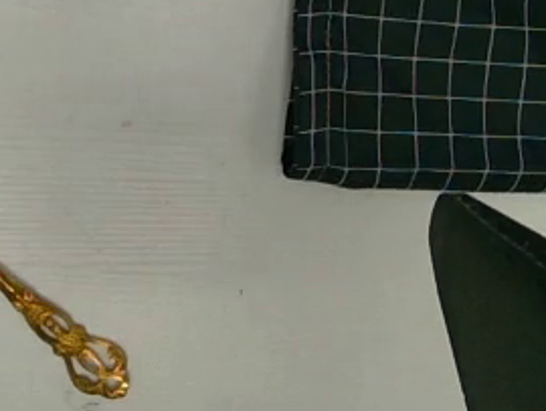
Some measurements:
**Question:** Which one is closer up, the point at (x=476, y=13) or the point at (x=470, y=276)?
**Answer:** point at (x=470, y=276)

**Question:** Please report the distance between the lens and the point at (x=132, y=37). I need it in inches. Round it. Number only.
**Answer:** 13

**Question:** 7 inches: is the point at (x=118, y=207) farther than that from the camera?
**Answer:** Yes.

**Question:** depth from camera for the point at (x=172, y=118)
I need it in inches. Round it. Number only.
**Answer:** 13

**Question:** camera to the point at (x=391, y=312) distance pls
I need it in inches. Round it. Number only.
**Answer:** 15

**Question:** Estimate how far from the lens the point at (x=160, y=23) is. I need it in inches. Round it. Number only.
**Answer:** 13

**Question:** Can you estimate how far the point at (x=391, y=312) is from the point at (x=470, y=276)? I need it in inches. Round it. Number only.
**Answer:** 10

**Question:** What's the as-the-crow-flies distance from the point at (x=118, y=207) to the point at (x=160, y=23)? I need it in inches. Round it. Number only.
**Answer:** 3

